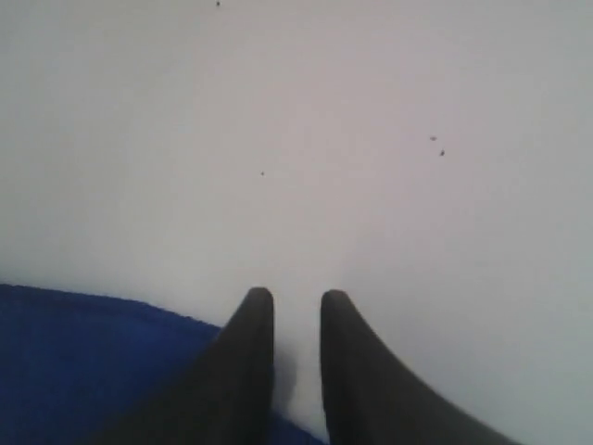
end effector move to the blue towel at [83, 356] (L/R, U/D, F/B) (centimeters): left: 7, down: 3, forward: 2
